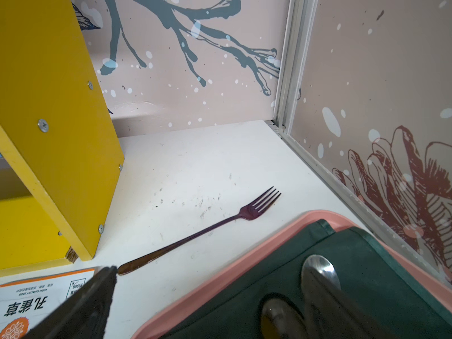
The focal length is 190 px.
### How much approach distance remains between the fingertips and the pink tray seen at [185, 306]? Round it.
4 centimeters

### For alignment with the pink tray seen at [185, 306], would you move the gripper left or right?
left

